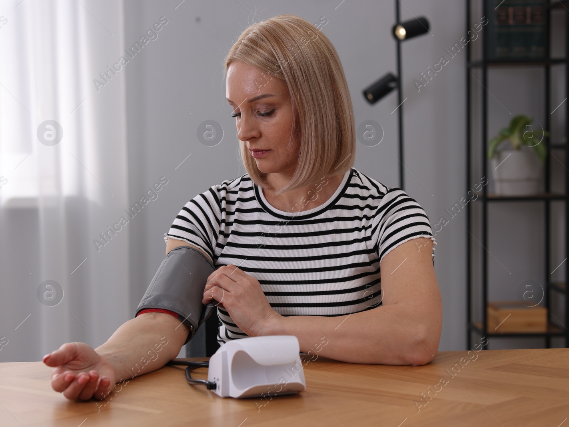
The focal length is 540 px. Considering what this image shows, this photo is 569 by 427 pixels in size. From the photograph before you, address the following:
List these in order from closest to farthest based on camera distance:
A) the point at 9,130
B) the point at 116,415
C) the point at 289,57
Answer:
the point at 116,415
the point at 289,57
the point at 9,130

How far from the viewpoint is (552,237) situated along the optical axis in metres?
2.63

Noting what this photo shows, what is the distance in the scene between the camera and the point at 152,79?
246 cm

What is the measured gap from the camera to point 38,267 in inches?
90.0

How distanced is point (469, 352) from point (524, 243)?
1799 millimetres

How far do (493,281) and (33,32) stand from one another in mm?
2381

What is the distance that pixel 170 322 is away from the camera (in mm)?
1039

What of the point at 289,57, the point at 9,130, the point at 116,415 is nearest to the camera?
the point at 116,415

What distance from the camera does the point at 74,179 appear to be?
2.35 m

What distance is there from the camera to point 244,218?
4.30ft

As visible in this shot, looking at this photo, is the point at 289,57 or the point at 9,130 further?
the point at 9,130

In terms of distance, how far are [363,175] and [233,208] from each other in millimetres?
340

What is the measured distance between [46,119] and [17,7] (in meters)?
0.47

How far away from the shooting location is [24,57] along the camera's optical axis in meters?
2.27

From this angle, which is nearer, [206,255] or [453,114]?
[206,255]

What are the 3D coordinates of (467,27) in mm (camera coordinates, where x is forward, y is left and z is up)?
(2526, -864, 877)

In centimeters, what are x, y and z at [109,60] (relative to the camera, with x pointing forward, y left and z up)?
(235, 76, 67)

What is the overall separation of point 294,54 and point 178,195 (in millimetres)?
1467

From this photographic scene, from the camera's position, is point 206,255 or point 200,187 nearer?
point 206,255

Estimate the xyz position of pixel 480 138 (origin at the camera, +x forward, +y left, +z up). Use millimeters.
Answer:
(2601, -950, 363)

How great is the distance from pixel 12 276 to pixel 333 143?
1685 millimetres

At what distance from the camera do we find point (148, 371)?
93 centimetres

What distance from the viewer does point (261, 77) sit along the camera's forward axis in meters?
1.14
